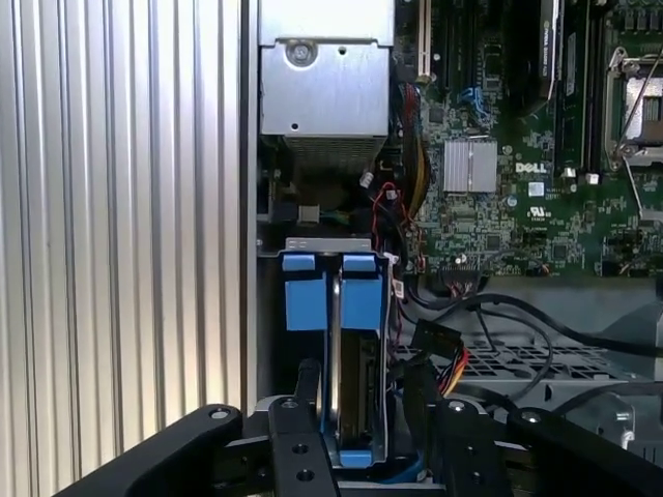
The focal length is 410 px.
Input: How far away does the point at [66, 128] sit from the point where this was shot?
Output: 0.358 metres
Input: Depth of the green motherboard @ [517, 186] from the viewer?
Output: 0.347 metres
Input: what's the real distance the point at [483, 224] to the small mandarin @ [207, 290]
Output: not visible
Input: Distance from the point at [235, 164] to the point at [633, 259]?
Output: 0.355 metres
